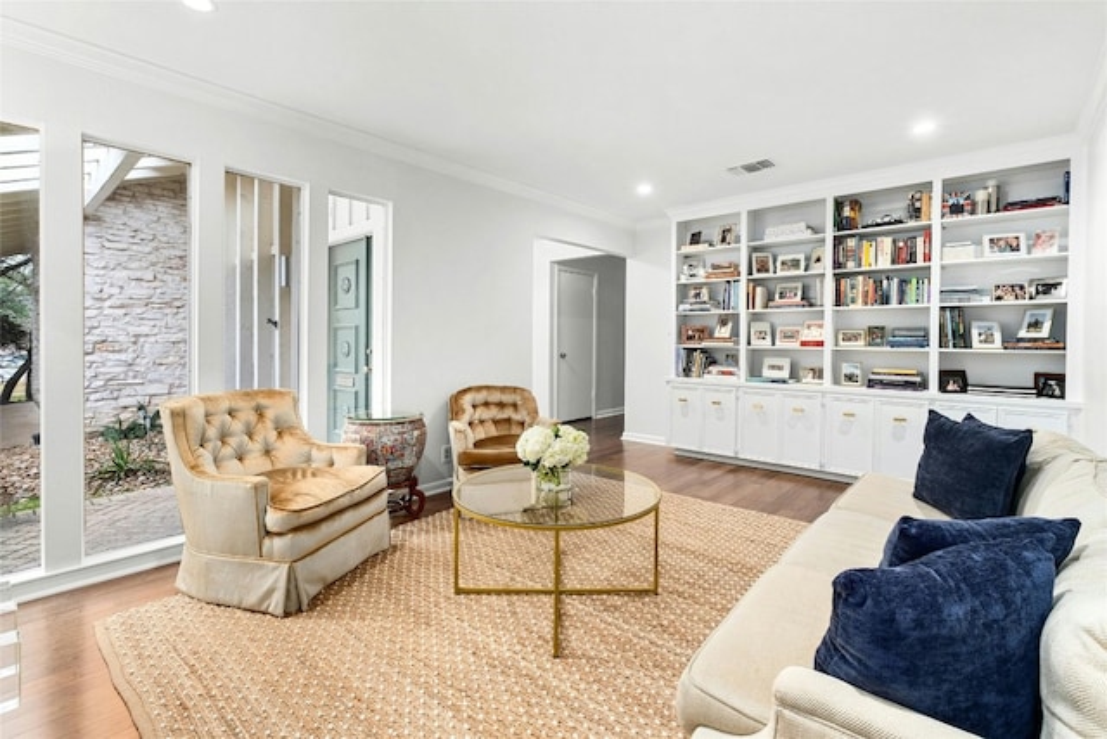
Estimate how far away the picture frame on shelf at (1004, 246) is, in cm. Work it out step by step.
Edges: (982, 245), (1026, 243)
True size: about 31.2 cm
Apparent size = sqrt((1026 - 982)^2 + (245 - 243)^2) = 44 px
Focal length: about 550 px
Distance = focal length * true size / apparent size = 550 * 31.2 / 44 = 390.0 cm
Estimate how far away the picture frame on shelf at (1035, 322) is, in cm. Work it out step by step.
Edges: (1018, 339), (1053, 309)
True size: about 31.4 cm
Apparent size = sqrt((1053 - 1018)^2 + (339 - 309)^2) = 46 px
Distance = focal length * true size / apparent size = 550 * 31.4 / 46 = 375.4 cm
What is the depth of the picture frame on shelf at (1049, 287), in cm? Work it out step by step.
Edges: (1027, 289), (1067, 287)
True size: about 26.5 cm
Apparent size = sqrt((1067 - 1027)^2 + (289 - 287)^2) = 40 px
Distance = focal length * true size / apparent size = 550 * 26.5 / 40 = 364.4 cm
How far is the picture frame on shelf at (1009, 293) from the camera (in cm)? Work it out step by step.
Edges: (991, 293), (1028, 292)
True size: about 25.3 cm
Apparent size = sqrt((1028 - 991)^2 + (293 - 292)^2) = 37 px
Distance = focal length * true size / apparent size = 550 * 25.3 / 37 = 376.1 cm
